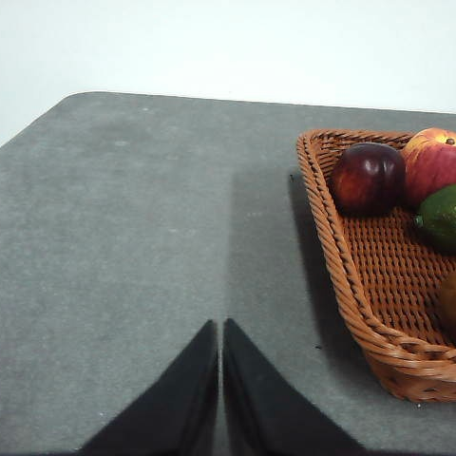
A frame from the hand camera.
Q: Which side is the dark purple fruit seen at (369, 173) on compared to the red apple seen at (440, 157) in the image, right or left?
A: Left.
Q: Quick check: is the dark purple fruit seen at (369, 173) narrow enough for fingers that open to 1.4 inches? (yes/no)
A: No.
